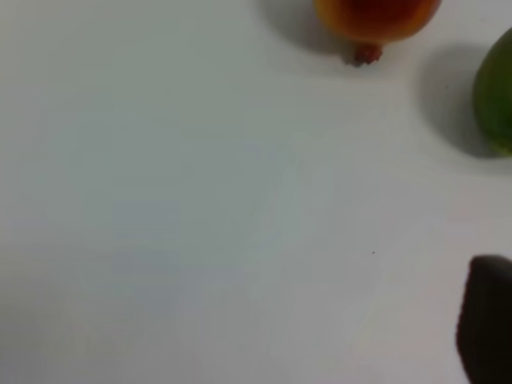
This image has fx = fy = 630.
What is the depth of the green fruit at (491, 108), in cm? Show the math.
Real size ~ 6.0 cm
Opposite edges: (491, 47), (491, 147)
Apparent size = 147 - 47 = 100 px
Depth = focal length * real size / apparent size = 630 * 6.0 / 100 = 37.8 cm
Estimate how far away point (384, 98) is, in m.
0.418
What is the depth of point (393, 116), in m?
0.412
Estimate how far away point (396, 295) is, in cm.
35.2
